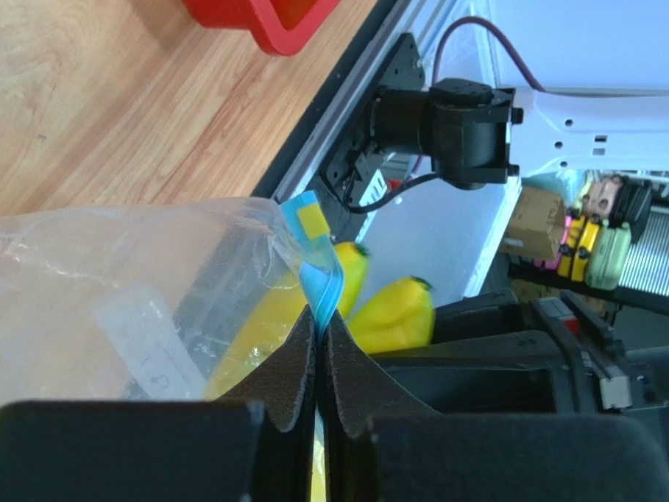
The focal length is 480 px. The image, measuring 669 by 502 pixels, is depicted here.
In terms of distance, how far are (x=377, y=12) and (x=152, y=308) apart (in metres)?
0.365

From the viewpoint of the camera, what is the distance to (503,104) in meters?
0.388

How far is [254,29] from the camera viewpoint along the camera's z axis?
0.263 meters

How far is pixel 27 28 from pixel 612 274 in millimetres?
4150

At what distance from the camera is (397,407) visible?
0.268 ft

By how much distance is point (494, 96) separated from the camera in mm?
401

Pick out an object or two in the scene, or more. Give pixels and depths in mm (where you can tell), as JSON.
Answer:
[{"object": "table", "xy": [12, 85], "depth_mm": 234}, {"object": "teal zipper", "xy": [314, 257]}]

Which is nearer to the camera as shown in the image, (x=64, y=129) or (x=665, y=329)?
(x=64, y=129)

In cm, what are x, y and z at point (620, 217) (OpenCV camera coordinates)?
(226.1, -26.5, 380.7)

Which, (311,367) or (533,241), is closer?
(311,367)

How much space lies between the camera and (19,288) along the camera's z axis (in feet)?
0.835

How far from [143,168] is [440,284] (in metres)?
0.561

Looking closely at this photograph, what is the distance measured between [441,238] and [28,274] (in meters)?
0.578

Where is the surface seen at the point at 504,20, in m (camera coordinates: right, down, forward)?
(0.245, -0.333, 0.694)

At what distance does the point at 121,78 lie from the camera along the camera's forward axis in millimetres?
278

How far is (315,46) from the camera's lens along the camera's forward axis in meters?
0.411

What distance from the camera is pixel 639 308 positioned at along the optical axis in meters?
3.808

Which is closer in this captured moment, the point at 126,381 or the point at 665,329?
the point at 126,381
